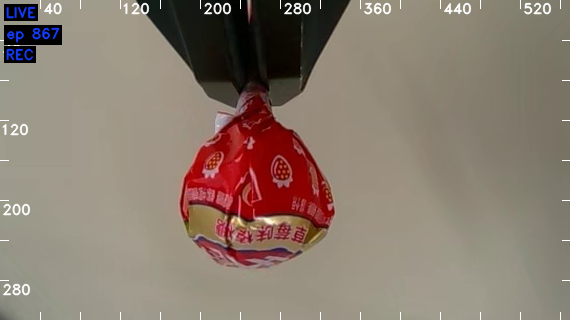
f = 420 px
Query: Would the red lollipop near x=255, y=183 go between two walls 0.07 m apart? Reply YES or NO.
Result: YES
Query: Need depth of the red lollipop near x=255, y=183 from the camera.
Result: approx. 0.075 m
